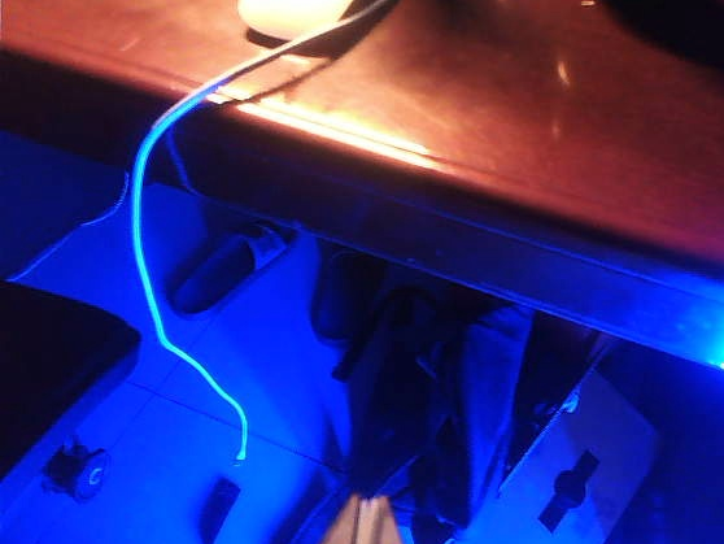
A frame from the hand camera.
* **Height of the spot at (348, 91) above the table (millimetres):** 0
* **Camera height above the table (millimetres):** 168
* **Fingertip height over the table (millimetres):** 70
